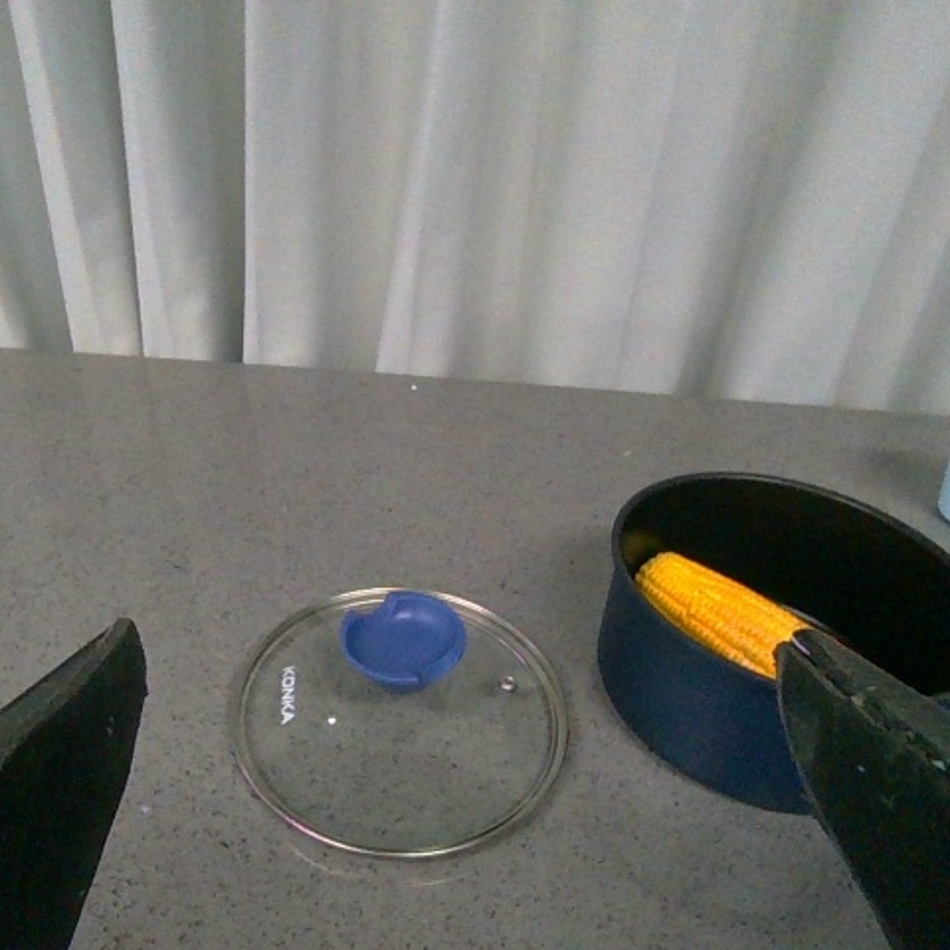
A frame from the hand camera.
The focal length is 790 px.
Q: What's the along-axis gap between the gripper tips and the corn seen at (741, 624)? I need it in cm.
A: Roughly 21.5 centimeters ahead of the tips.
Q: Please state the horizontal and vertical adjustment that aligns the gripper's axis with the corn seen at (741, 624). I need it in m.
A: The gripper should go 0.165 meters right and 0.176 meters down.
